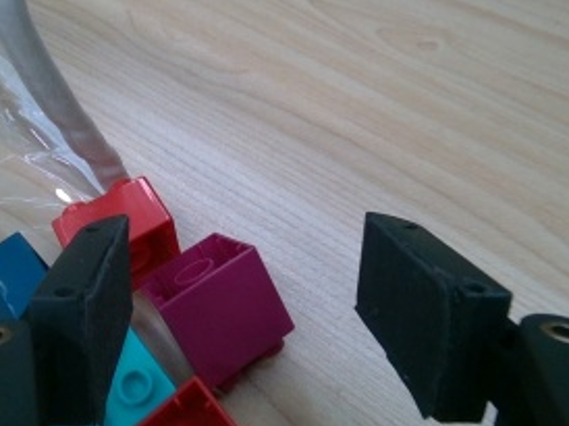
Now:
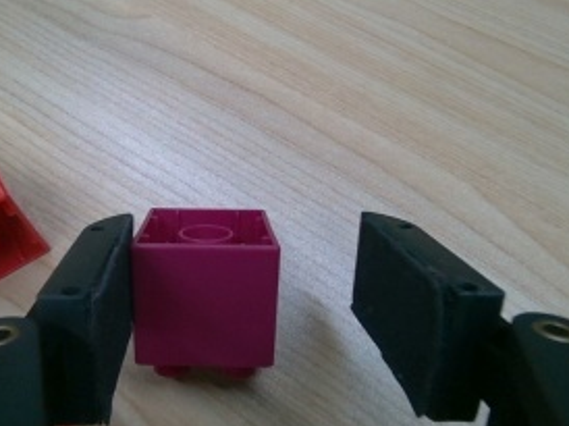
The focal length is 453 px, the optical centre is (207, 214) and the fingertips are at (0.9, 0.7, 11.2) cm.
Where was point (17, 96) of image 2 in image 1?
[146, 138]
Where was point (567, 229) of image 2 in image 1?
out of view
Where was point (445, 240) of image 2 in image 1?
[514, 264]
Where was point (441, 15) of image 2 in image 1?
[503, 71]
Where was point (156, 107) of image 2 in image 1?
[261, 148]
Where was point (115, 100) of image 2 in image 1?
[226, 142]
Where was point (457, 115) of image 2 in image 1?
[521, 158]
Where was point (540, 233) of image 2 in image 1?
out of view
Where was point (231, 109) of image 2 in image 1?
[324, 150]
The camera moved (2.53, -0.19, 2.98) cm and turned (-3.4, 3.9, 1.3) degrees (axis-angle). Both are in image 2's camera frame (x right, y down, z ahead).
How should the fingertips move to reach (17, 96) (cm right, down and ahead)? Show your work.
In image 1: (146, 138)
Lens distortion: small
Without the rotation = (146, 138) rotated by (3.4, -3.9, -1.3) degrees = (111, 111)
Disparity in x = 111 − 17 = 94 px
Pixels from centre = 111 − 207 = -96 px
Depth = (focal length × move right − pixels from centre × move ahead) / disparity = (453 × 2.53 − (-96) × 2.98) / 94 = (1146.09 − (-286.08)) / 94 = 1432.17 / 94 = 15.2 cm
Right of the camera = (x − centre x) × depth / focal length = (17 − 207) × 15.2 / 453 = -6.4 cm
Down from the camera = (y − centre y) × depth / focal length = (96 − 214) × 15.2 / 453 = -4.0 cm
From the fingertips = (right, down, depth) − fingertips = (-6.4, -4.0, 15.2) − (0.9, 0.7, 11.2) = (-7.3, -4.7, 4.0) cm
Between the fingers? no
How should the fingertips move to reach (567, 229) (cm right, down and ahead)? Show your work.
In image 1: out of view, so can't triangulate
Estimated depth ≈ 12.8 cm
Right of the camera = (x − centre x) × depth / focal length = (567 − 207) × 12.8 / 453 = 10.2 cm
Down from the camera = (y − centre y) × depth / focal length = (229 − 214) × 12.8 / 453 = 0.4 cm
From the fingertips = (right, down, depth) − fingertips = (10.2, 0.4, 12.8) − (0.9, 0.7, 11.2) = (9.3, -0.3, 1.6) cm
Between the fingers? no
